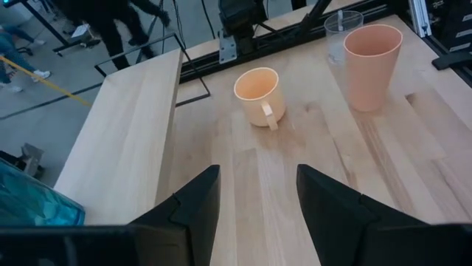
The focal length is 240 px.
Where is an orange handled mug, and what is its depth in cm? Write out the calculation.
Pixel: (259, 89)
Endpoints: (253, 70), (266, 126)
Apparent size = √((266 - 253)² + (126 - 70)²) = 57 px
Real size ≈ 11.3 cm
Depth = focal length × real size / apparent size = 240 × 11.3 / 57 = 47.6 cm
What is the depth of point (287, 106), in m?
0.504
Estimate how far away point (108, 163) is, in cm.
35.9
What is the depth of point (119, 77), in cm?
52.2
